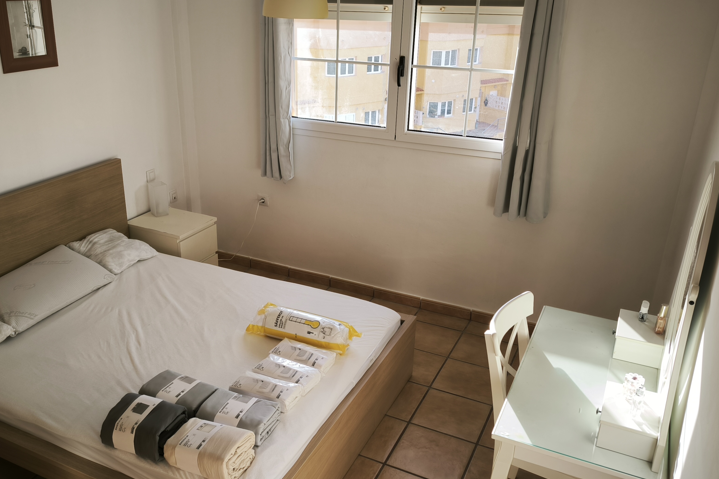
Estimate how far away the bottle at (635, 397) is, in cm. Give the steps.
Edge pixels: (633, 373), (634, 417)
Physical size ≈ 13.7 cm
Apparent size = √((634 - 633)² + (417 - 373)²) = 44 px
Focal length ≈ 660 px
Distance = focal length · physical size / apparent size = 660 · 13.7 / 44 = 205.5 cm
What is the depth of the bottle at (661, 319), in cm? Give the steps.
Edge pixels: (664, 304), (659, 334)
Physical size ≈ 11.7 cm
Apparent size = √((664 - 659)² + (334 - 304)²) = 30 px
Distance = focal length · physical size / apparent size = 660 · 11.7 / 30 = 257.4 cm
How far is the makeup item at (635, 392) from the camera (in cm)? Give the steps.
Edge pixels: (633, 373), (634, 417)
Physical size ≈ 13.6 cm
Apparent size = √((634 - 633)² + (417 - 373)²) = 44 px
Distance = focal length · physical size / apparent size = 660 · 13.6 / 44 = 204.0 cm
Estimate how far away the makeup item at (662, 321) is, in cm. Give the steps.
Edge pixels: (664, 304), (659, 334)
Physical size ≈ 11.6 cm
Apparent size = √((664 - 659)² + (334 - 304)²) = 30 px
Distance = focal length · physical size / apparent size = 660 · 11.6 / 30 = 255.2 cm
